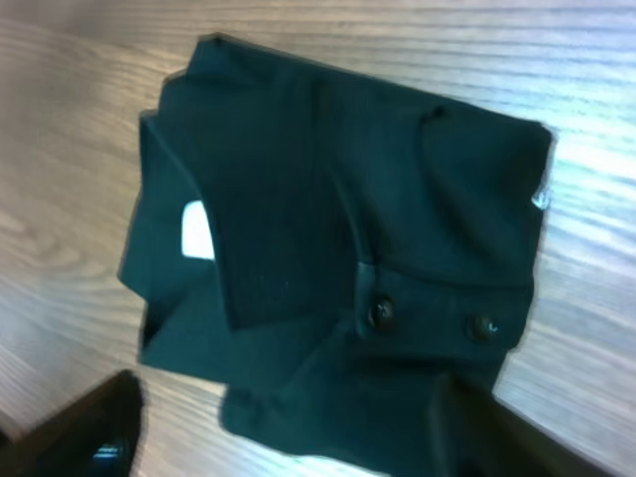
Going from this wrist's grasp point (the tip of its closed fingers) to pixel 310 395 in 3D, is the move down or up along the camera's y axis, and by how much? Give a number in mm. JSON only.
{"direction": "down", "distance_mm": 49}

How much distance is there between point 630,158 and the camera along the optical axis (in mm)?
199

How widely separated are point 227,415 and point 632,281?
236mm

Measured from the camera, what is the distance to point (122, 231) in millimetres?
313

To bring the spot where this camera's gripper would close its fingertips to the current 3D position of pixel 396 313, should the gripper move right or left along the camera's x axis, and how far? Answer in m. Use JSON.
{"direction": "right", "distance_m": 0.044}

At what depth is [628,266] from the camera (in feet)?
0.664

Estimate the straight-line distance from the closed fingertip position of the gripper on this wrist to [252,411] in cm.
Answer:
18.7

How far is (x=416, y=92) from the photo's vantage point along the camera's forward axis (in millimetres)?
229

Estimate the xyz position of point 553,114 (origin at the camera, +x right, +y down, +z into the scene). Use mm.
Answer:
(110, -58, 208)

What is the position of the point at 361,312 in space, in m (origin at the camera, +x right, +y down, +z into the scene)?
(0.020, 0.035, 0.206)

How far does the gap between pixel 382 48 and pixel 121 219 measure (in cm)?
21.7

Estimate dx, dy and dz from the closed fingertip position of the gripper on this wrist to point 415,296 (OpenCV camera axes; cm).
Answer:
(5.3, -0.7, 11.3)

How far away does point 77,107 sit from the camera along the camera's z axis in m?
0.321

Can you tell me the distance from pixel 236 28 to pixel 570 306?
24.3 centimetres

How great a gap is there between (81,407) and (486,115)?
20.8 centimetres

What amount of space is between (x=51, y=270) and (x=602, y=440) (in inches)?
15.32

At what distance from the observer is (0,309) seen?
1.232 ft

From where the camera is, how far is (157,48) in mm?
289

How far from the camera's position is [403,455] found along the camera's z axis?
0.219 meters

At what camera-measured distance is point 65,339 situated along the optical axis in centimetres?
34.6

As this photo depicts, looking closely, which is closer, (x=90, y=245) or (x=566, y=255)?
(x=566, y=255)

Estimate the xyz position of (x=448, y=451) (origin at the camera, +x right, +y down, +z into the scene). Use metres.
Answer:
(0.026, 0.042, 0.087)

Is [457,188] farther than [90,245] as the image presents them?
No

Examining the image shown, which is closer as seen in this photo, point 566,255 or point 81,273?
point 566,255

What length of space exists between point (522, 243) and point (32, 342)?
392 mm
